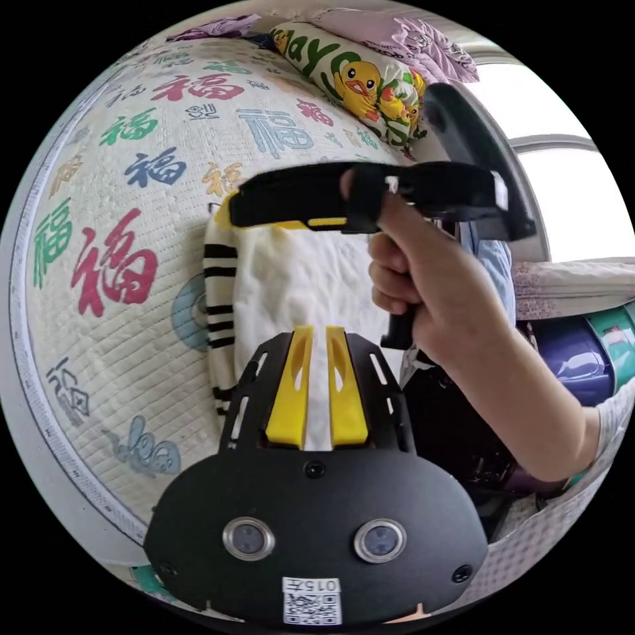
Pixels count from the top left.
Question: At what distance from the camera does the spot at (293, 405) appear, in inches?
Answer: about 2.8in

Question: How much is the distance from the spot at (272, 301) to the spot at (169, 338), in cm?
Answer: about 10.8cm

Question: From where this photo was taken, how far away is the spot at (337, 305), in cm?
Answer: about 24.1cm

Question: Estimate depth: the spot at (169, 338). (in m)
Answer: about 0.136m

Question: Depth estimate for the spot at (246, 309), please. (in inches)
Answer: about 6.4in

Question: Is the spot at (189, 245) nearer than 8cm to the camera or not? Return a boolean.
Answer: false

